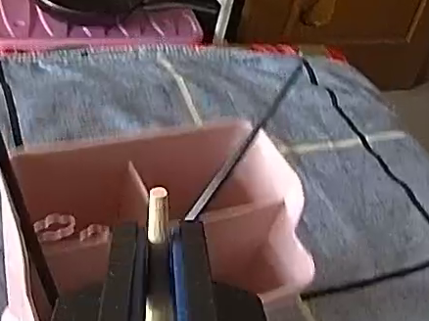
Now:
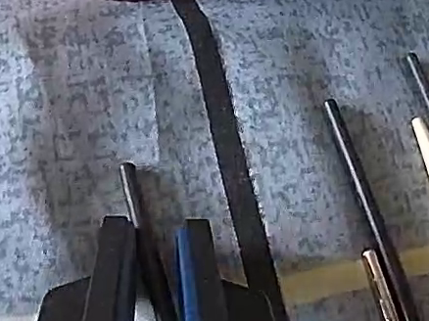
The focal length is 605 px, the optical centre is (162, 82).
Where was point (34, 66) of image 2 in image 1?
out of view
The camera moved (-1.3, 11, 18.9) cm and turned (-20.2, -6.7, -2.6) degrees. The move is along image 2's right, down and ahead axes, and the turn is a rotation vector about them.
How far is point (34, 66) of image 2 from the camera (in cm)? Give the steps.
In image 1: out of view, so can't triangulate
Depth ≈ 14.5 cm
